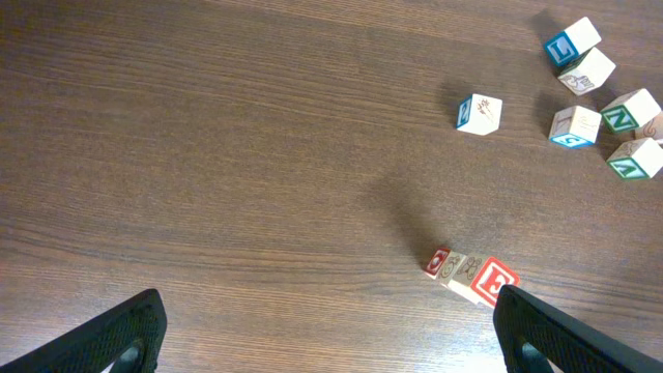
The numbered block at pixel [578, 37]: lateral and vertical shift needed to align the TCP?
(1) 0.25 m right / 0.06 m down
(2) 0.25 m left / 0.06 m down
(3) 0.25 m right / 0.06 m up
(4) 0.25 m left / 0.06 m up
(3) 0.25 m right / 0.06 m up
left or right for the red-faced block at pixel [433, 267]
(1) right
(2) left
(1) right
how far forward must the claw go to be level with the numbered block at pixel [578, 37]
(1) 0.30 m
(2) 0.64 m
(3) 0.44 m
(1) 0.30 m
How far must the end effector move forward until its tips are level with the red-faced block at pixel [433, 267]?
(1) 0.19 m
(2) 0.28 m
(1) 0.19 m
